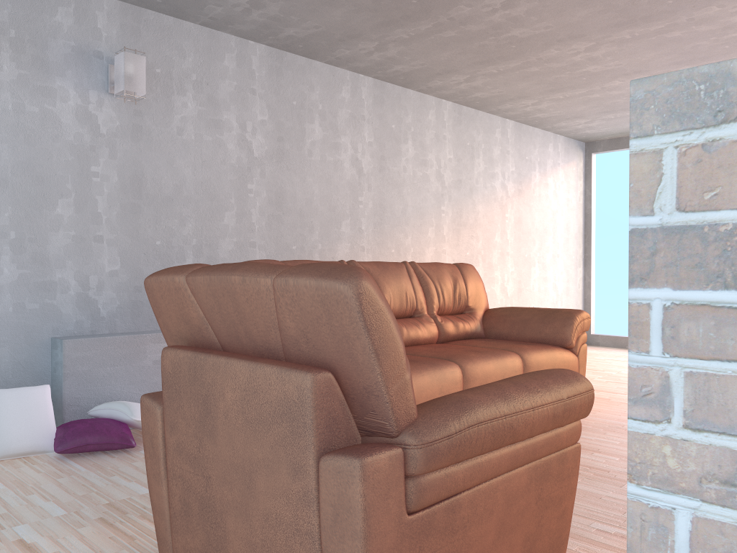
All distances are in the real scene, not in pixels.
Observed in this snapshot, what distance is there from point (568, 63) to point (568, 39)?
20.4 inches

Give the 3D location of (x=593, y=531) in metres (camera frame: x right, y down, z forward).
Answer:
(0.78, 0.88, 2.21)

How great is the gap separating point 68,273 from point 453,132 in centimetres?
370

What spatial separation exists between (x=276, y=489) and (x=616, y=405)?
3.52 meters

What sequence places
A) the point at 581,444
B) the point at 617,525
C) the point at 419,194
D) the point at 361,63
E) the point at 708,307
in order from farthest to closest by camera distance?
the point at 419,194 → the point at 361,63 → the point at 581,444 → the point at 617,525 → the point at 708,307

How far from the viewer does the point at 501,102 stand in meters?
5.94

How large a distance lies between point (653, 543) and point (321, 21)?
399 centimetres

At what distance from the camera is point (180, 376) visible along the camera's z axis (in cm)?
161

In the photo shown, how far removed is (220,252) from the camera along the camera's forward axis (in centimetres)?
421

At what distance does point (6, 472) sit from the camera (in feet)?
9.31

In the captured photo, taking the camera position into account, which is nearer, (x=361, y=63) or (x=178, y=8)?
(x=178, y=8)

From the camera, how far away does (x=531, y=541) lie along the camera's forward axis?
5.46ft

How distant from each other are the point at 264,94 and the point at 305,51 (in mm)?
458

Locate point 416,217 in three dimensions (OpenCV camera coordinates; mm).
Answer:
(419, -520, 5589)

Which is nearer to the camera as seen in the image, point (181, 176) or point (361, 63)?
point (181, 176)

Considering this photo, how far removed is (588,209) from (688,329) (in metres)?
7.72

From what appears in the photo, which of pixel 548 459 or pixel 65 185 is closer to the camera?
pixel 548 459

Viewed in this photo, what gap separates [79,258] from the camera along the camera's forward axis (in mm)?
3570

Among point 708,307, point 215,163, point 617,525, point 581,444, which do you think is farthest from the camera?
point 215,163

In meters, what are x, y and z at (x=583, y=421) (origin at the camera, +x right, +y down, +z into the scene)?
(1.29, 0.87, 3.83)

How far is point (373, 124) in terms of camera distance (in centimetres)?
521

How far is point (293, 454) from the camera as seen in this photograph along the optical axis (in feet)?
4.29

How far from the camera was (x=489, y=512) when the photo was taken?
58.5 inches
